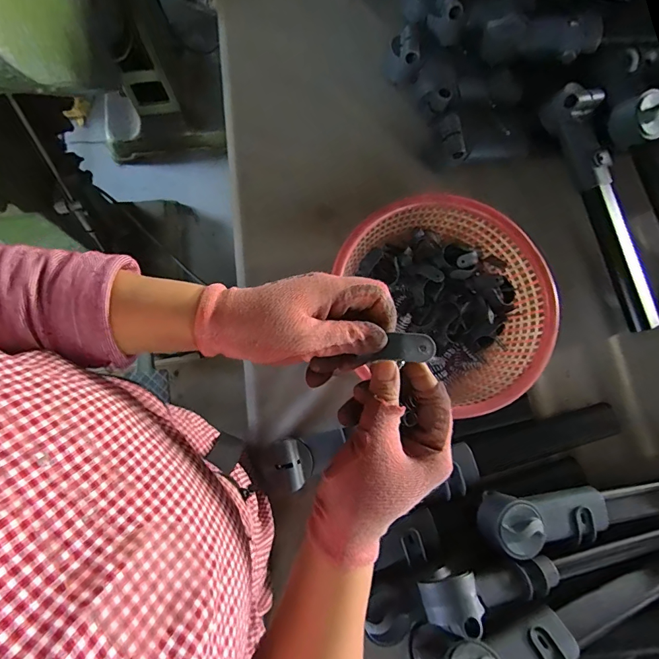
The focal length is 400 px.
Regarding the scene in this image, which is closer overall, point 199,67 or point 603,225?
point 603,225

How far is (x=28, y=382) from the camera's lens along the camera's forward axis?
208 mm

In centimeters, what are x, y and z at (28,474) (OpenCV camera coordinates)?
(-14.1, 6.8, 17.8)

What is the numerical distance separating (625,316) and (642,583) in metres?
0.368

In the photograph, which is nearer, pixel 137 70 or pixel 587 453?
pixel 587 453

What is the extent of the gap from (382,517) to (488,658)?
318 mm

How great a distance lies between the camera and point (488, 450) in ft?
1.888

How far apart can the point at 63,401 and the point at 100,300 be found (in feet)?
0.246

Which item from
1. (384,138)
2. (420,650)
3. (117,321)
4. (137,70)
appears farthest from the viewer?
(137,70)

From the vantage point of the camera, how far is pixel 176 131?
4.537 feet

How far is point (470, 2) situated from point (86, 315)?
2.583ft

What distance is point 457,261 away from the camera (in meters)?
0.597

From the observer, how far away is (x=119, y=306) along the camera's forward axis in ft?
0.863

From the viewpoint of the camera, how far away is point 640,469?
0.594m

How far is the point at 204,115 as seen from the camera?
1.354 meters

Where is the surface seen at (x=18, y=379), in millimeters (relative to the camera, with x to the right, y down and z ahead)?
(-169, 27, 206)

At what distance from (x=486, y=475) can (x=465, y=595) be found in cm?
16.7

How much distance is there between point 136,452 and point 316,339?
0.420 feet

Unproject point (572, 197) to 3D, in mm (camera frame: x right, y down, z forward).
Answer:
(375, -206, 643)

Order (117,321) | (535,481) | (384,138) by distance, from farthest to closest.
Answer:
(384,138) > (535,481) > (117,321)

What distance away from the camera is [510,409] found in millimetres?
603

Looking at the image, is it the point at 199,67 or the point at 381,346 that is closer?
the point at 381,346

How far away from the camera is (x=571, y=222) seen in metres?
0.652
